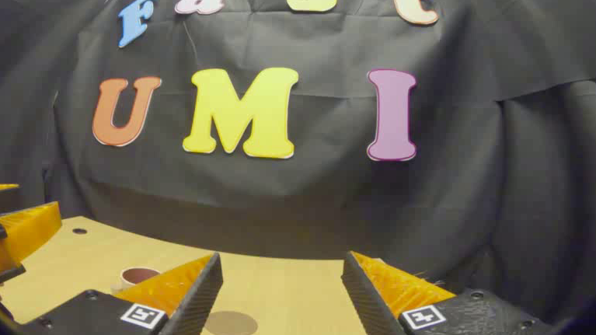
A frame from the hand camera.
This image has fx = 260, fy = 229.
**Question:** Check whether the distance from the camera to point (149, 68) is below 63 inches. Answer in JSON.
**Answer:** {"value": true}

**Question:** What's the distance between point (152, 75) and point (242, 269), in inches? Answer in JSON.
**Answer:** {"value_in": 31.7}

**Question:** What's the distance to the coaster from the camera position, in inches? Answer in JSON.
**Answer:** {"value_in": 14.3}

